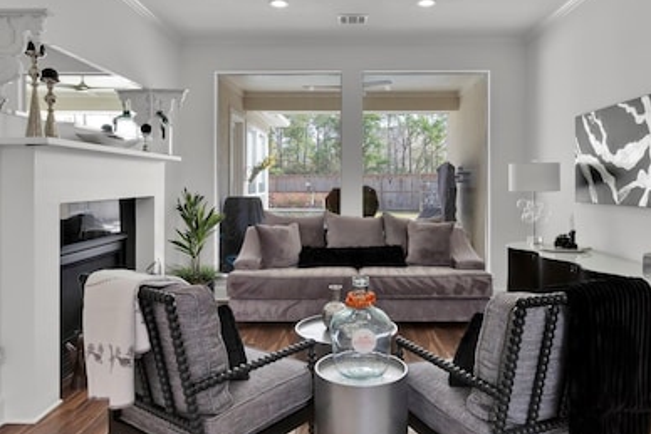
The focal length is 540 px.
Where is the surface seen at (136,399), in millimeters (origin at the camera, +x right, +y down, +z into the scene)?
(-715, 689, 2156)

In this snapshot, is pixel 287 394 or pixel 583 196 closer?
pixel 287 394

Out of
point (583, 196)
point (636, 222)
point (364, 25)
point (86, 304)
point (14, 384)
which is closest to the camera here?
point (86, 304)

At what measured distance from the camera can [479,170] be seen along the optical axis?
229 inches

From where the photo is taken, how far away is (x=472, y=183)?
19.3 ft

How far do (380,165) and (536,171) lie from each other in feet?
6.44

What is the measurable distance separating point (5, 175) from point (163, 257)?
6.95 feet

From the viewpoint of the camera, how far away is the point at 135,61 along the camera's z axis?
14.6ft

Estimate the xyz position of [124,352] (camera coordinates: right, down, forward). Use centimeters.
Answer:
(-70, 47, 198)

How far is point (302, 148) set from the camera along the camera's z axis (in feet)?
19.5

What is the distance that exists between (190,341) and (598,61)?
140 inches

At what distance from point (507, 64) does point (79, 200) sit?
169 inches

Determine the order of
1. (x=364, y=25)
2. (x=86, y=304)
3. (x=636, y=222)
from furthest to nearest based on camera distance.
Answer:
(x=364, y=25) > (x=636, y=222) > (x=86, y=304)

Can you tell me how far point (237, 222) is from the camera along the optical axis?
5.83 m

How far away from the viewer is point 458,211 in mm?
6053

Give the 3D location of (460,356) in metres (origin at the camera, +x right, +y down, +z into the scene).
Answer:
(0.54, 0.55, 2.22)

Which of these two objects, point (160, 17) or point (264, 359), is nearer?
point (264, 359)

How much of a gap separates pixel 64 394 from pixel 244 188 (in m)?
3.17

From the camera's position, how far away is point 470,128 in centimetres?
581

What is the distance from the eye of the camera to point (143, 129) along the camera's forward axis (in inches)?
172

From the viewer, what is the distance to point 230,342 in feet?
7.29

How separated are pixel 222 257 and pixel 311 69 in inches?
86.9

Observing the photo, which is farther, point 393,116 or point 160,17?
point 393,116
